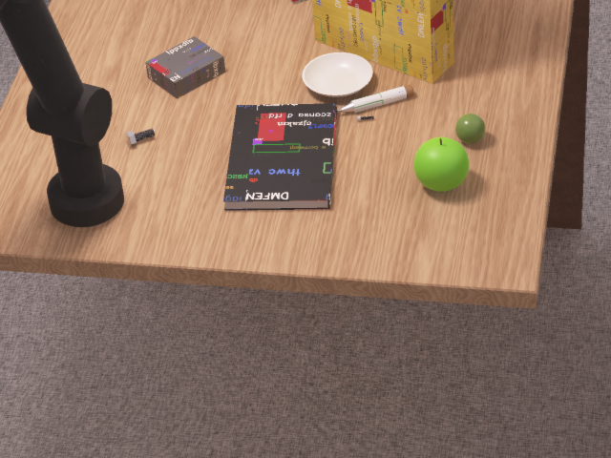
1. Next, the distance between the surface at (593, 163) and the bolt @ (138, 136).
About 1.27 m.
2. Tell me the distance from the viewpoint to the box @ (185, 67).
Looks like 2.65 m.
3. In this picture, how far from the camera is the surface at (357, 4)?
Depth: 2.63 m.
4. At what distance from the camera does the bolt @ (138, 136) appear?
Close to 2.57 m.
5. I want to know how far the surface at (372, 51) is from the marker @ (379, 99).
About 0.10 m apart.
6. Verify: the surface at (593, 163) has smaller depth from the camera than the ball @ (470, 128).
no
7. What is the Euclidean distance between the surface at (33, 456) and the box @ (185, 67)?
That's roughly 0.81 m.
